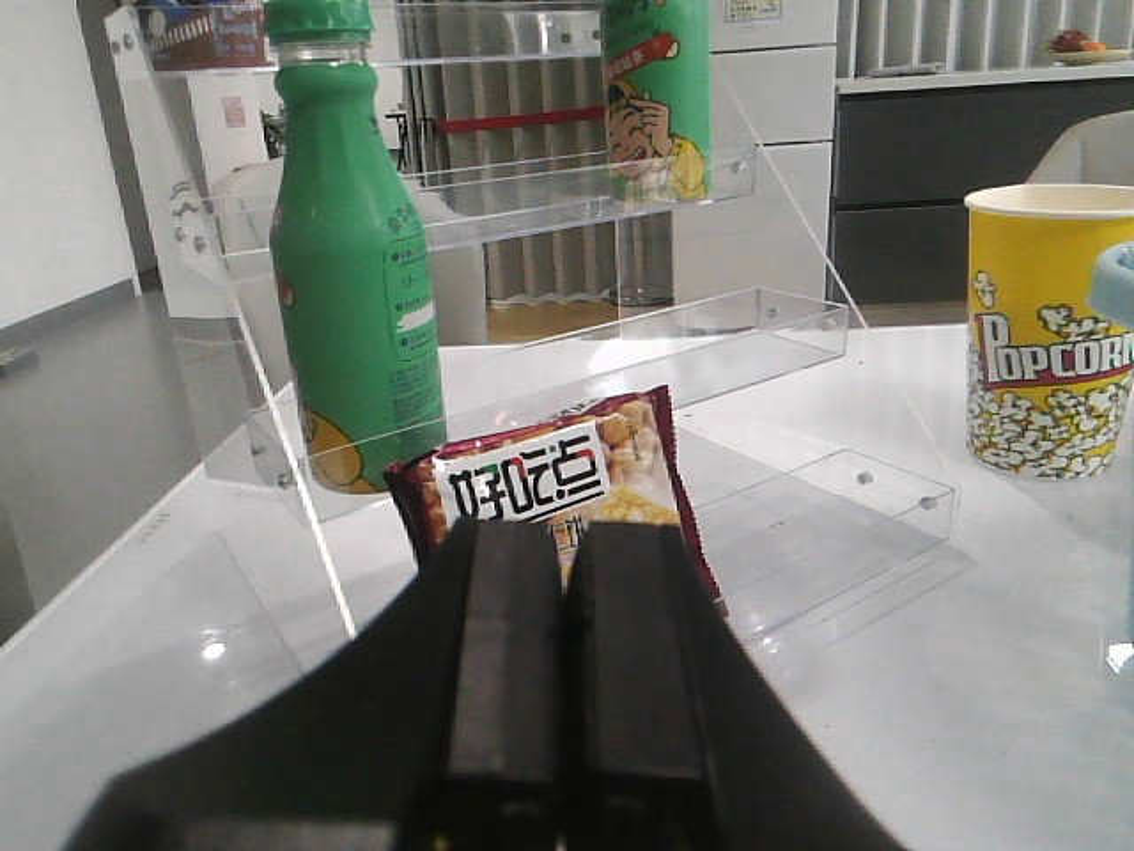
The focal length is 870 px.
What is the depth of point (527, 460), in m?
0.37
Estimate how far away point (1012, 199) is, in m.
0.59
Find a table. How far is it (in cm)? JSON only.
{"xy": [993, 710], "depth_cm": 37.8}
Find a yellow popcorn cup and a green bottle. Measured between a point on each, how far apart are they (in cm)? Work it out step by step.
Yellow popcorn cup: pixel (1049, 328), depth ≈ 53.2 cm
Green bottle: pixel (358, 266), depth ≈ 35.5 cm
Gap in the image plane ≈ 37.8 cm
Depth gap = 53.2 - 35.5 = 17.7 cm
Total distance = √(gap in the image plane² + depth gap²) = √(37.8² + 17.7²) = 41.7 cm
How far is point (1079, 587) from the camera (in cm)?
45.9
